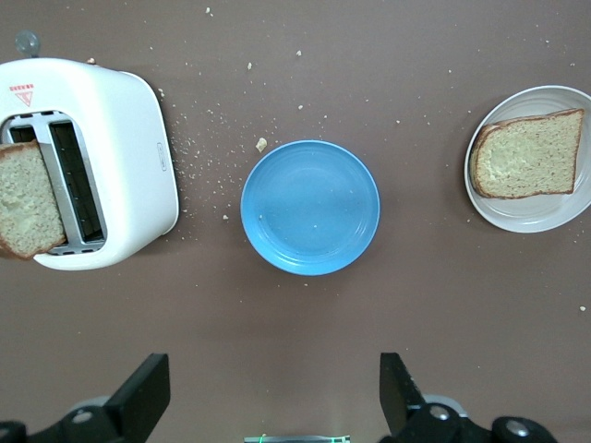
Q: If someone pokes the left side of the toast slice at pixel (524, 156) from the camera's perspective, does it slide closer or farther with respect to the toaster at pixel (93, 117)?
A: farther
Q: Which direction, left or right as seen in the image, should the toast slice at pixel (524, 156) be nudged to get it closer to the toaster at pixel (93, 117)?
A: left
